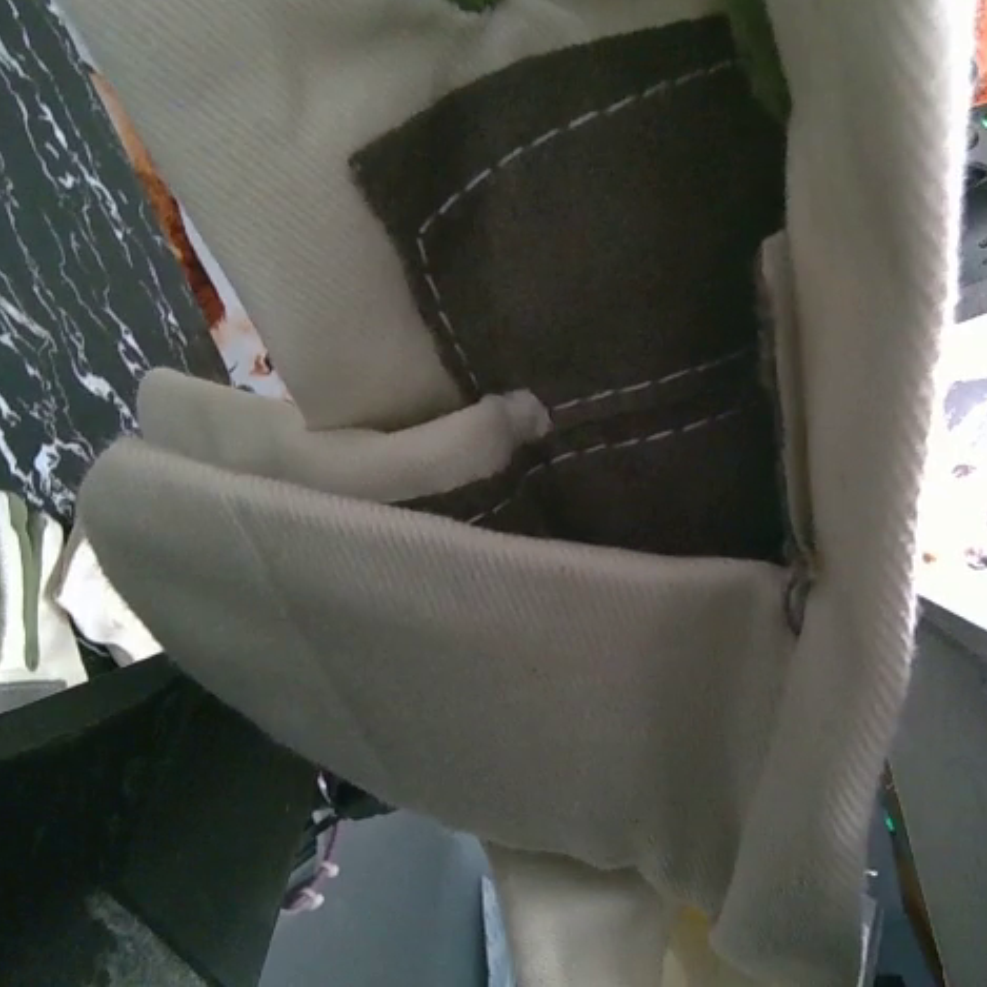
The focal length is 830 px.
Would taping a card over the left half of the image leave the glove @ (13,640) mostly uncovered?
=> No.
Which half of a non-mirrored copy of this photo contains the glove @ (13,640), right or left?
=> Left.
